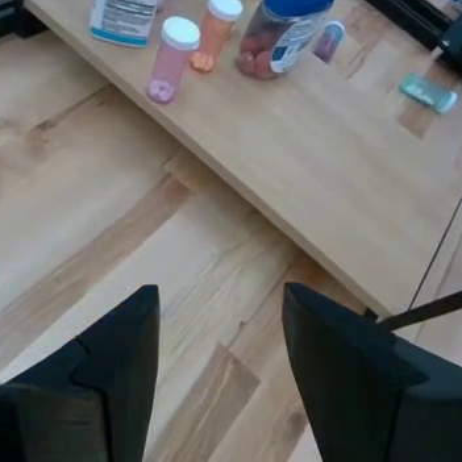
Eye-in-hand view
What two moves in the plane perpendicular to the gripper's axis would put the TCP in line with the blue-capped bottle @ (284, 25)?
right: 7.1 centimeters / up: 9.2 centimeters
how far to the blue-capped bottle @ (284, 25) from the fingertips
29.9 centimeters
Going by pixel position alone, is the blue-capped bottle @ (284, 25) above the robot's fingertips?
yes
